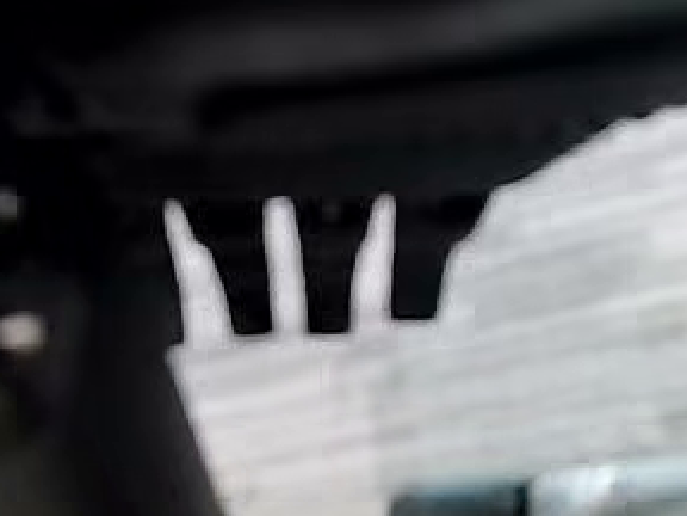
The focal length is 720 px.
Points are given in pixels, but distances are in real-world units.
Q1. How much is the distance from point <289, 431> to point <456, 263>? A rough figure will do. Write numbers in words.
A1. Two hundred nine millimetres

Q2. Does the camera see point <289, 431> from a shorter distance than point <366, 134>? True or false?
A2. False

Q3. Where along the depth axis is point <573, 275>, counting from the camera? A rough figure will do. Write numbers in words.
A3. Six hundred one millimetres

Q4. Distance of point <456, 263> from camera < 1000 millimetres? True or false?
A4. True

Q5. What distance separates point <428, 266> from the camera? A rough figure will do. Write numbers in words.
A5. One hundred nineteen millimetres

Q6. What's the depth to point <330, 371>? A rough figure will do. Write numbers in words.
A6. Six hundred forty-two millimetres

